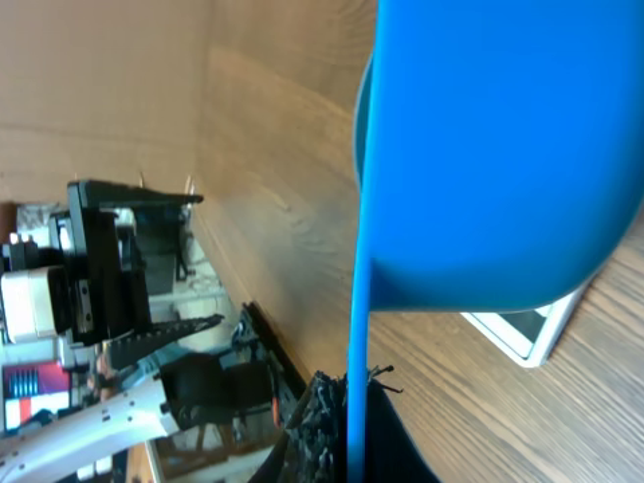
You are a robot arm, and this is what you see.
> What's the z-distance of point [501, 356] from the camera? Use a full sentence.
Point [501, 356] has a depth from the camera of 33.1 cm.
> What's the depth of point [52, 315] in this frame? Use a full sentence.
From the viewpoint of this photo, point [52, 315] is 27.5 cm away.
> Point [319, 252] from point [52, 315], distance? Use a full sentence.
Measured point to point, point [319, 252] and point [52, 315] are 33.2 cm apart.
> I'd like to know which is nearer the camera: point [93, 232] or point [591, 446]. Use a full sentence.
Of point [93, 232] and point [591, 446], nearest the camera position is point [591, 446].
